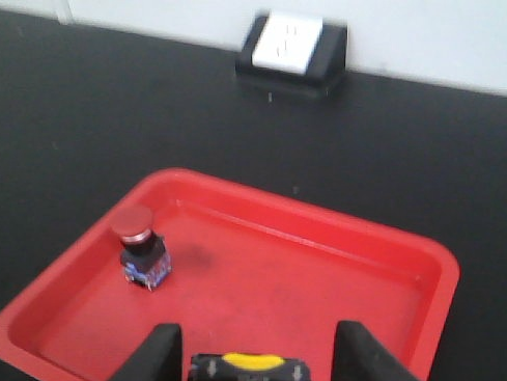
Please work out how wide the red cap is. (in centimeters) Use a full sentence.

The width across the red cap works out to 3.5 cm.

